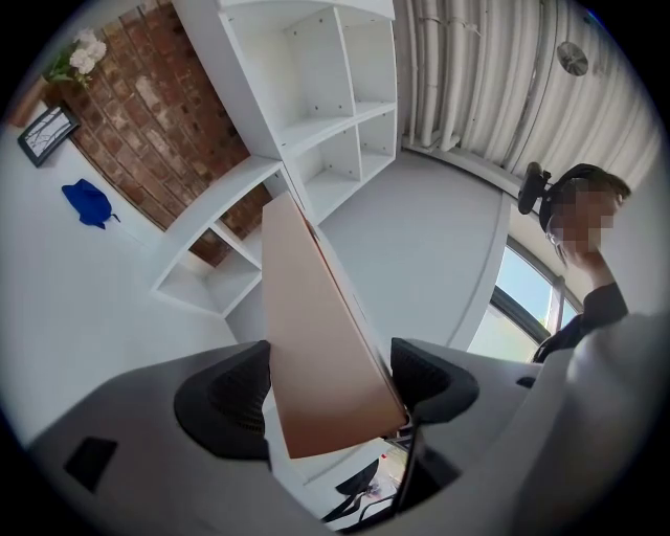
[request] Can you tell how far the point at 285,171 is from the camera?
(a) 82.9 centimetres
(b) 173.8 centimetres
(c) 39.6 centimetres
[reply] (c)
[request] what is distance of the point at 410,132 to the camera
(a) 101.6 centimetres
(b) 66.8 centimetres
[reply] (a)
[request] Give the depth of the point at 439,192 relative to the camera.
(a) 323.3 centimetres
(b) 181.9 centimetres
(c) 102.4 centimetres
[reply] (c)
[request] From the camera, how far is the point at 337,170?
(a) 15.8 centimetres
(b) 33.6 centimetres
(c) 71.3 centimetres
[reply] (c)
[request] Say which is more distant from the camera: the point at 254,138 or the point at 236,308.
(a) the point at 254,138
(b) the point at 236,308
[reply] (b)
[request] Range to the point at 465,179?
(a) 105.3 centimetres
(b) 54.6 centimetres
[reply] (a)
